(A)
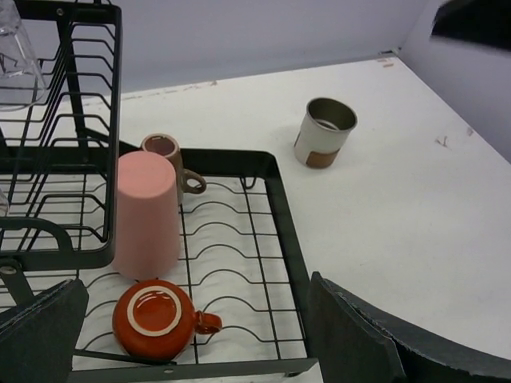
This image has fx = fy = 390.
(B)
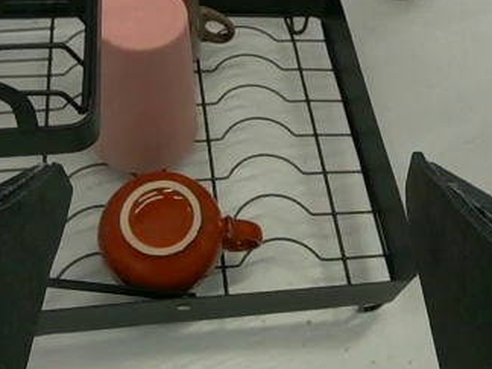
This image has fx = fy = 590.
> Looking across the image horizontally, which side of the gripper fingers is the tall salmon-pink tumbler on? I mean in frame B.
left
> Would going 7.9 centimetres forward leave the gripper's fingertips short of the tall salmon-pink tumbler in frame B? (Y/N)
Y
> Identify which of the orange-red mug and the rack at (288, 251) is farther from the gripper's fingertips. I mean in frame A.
the rack
